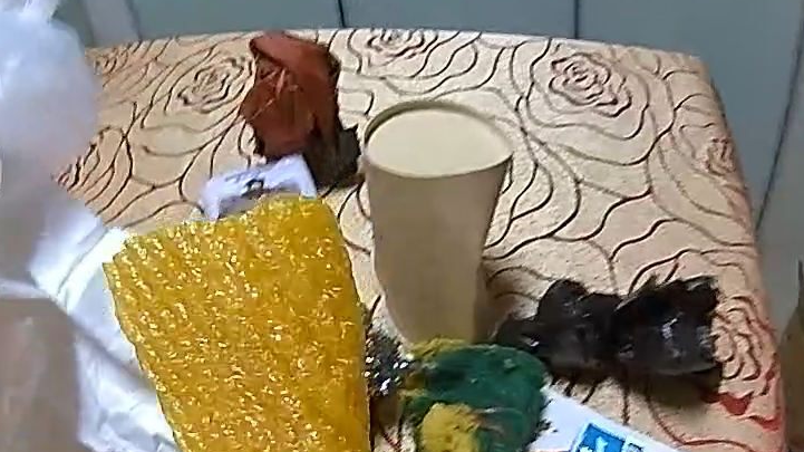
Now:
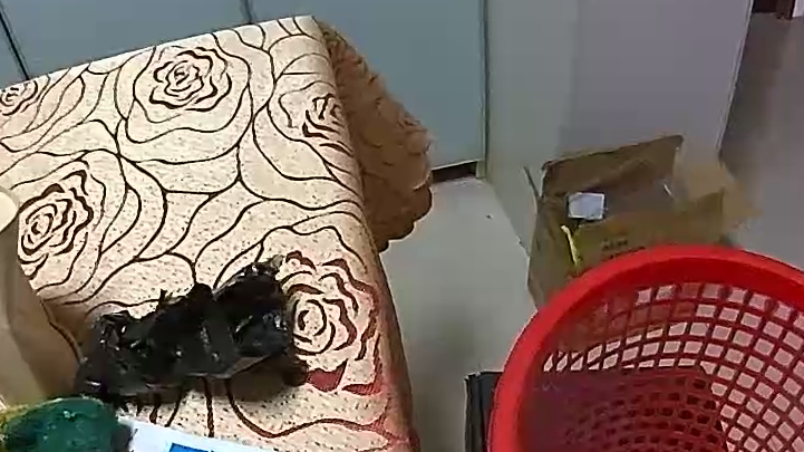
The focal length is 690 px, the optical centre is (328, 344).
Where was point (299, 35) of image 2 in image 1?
[691, 73]
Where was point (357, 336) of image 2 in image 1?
[762, 373]
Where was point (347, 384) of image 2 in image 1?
[752, 414]
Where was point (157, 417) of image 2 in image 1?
[573, 393]
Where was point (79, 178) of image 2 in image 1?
hidden
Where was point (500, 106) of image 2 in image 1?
[781, 194]
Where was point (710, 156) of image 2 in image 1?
out of view
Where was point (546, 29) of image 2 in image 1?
out of view
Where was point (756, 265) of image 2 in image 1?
out of view
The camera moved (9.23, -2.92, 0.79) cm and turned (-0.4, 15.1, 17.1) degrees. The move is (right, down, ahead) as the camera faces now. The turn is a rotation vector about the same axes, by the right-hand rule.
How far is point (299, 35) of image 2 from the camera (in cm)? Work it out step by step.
Same point in image 1: (691, 73)
Lens distortion: too large to triangulate
Depth by eye: about 43.0 cm
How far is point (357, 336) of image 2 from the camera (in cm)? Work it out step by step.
Same point in image 1: (762, 373)
Lens distortion: too large to triangulate
Depth by eye: about 26.9 cm
